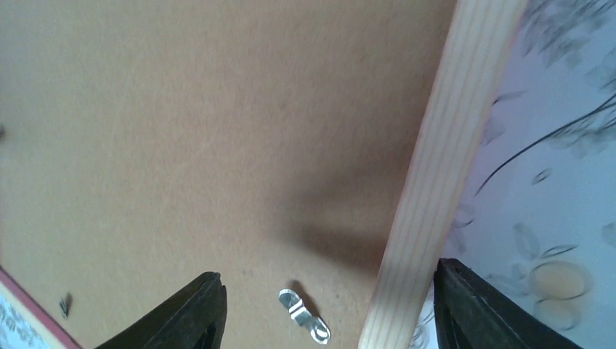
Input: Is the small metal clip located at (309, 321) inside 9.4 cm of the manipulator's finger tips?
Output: yes
